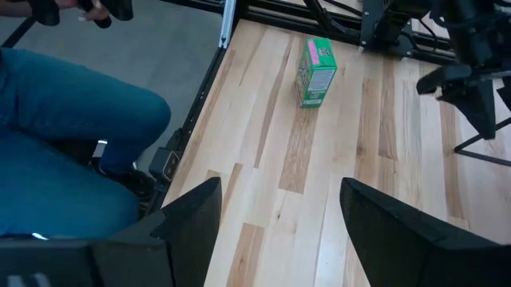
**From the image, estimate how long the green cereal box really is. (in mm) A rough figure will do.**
133

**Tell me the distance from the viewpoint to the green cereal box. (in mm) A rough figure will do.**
442

